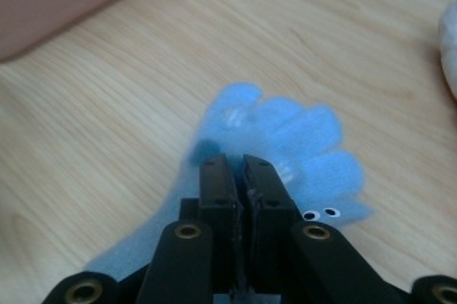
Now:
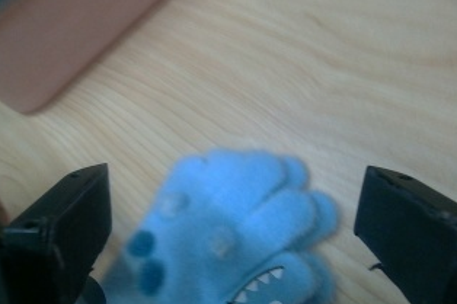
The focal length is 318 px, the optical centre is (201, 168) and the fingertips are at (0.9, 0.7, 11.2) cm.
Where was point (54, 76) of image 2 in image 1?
[29, 27]
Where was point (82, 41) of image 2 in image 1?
out of view
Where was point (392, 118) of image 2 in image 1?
[358, 128]
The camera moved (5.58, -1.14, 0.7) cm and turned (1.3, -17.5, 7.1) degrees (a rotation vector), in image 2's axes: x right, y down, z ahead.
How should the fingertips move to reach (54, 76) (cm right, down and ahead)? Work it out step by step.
Match in image 1: (29, 27)
Lens distortion: small
Without the rotation = (29, 27) rotated by (-1.3, 17.5, -7.1) degrees = (127, 65)
Disparity in x = 127 − 54 = 73 px
Pixels from centre = 127 − 201 = -74 px
Depth = (focal length × move right − pixels from centre × move ahead) / disparity = (318 × 5.58 − (-74) × 0.7) / 73 = (1774.44 − (-51.8)) / 73 = 1826.24 / 73 = 25.0 cm
Right of the camera = (x − centre x) × depth / focal length = (54 − 201) × 25.0 / 318 = -11.6 cm
Down from the camera = (y − centre y) × depth / focal length = (76 − 168) × 25.0 / 318 = -7.2 cm
Offset = (right, down, depth) − fingertips = (-11.6, -7.2, 25.0) − (0.9, 0.7, 11.2) = (-12.5, -7.9, 13.8) cm
Is that point where the fingertips would close? no
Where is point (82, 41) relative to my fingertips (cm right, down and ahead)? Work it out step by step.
Match in image 1: out of view, so can't triangulate
Depth by eye ≈ 24.8 cm
Right of the camera ≈ -9.4 cm
Down from the camera ≈ -10.0 cm
Offset = (right, down, depth) − fingertips = (-9.4, -10.0, 24.8) − (0.9, 0.7, 11.2) = (-10.3, -10.7, 13.6) cm
Is that point where the fingertips would close? no
